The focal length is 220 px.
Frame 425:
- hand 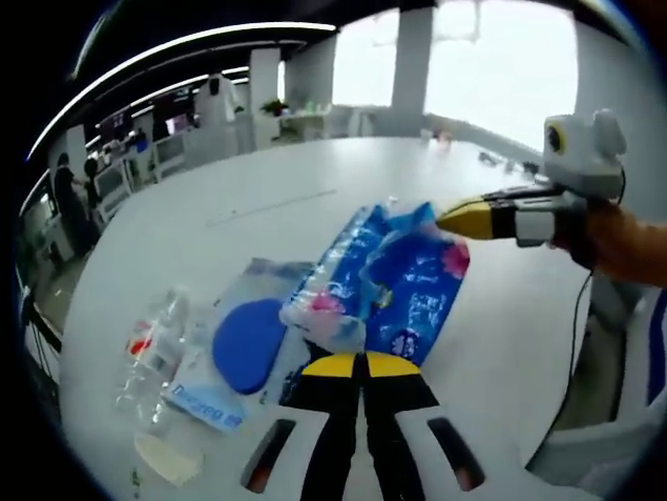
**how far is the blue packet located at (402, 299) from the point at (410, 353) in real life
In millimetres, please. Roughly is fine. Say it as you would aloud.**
Thirty-eight millimetres.

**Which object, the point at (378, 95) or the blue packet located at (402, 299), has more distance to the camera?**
The point at (378, 95).

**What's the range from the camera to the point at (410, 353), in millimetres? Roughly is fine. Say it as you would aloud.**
One hundred fourteen millimetres.

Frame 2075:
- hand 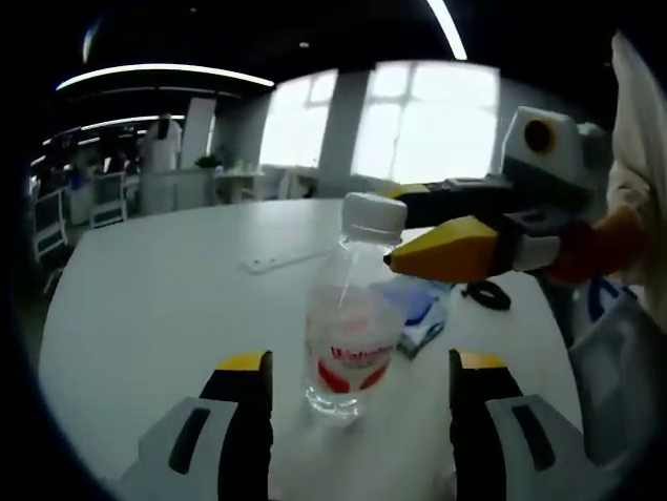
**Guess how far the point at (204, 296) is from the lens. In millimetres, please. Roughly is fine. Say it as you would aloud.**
Two hundred eighty-six millimetres.

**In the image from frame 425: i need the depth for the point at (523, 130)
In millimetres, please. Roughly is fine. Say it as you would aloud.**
One thousand two hundred eighty millimetres.

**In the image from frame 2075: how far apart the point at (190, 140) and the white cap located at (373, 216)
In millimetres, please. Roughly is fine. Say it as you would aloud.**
Five thousand seven hundred thirty-five millimetres.

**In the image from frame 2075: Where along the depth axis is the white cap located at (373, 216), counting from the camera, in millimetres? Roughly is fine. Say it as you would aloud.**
Ninety-three millimetres.

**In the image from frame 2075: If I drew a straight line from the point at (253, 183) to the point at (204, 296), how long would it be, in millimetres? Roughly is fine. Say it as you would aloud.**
Three thousand seventy-four millimetres.

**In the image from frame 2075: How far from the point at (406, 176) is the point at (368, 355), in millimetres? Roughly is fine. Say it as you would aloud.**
Two thousand six hundred eighty-seven millimetres.

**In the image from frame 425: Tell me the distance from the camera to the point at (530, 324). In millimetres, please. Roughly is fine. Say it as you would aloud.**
Two hundred four millimetres.

